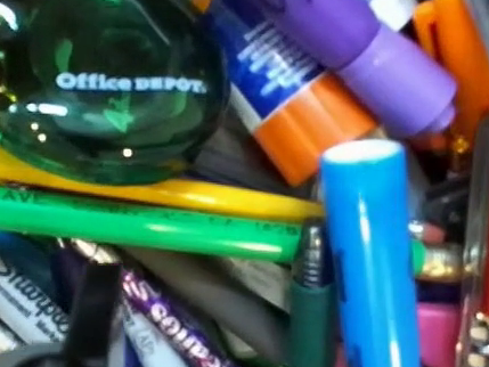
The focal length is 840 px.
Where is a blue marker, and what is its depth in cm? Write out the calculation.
Pixel: (363, 165)
Endpoints: (339, 313), (414, 307)
Apparent size = √((414 - 339)² + (313 - 307)²) = 75 px
Actual size ≈ 1.6 cm
Depth = focal length × actual size / apparent size = 840 × 1.6 / 75 = 17.9 cm
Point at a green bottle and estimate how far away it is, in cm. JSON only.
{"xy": [89, 83], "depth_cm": 16.8}
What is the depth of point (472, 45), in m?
0.183
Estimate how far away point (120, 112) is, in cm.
16.9
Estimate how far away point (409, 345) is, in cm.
18.5
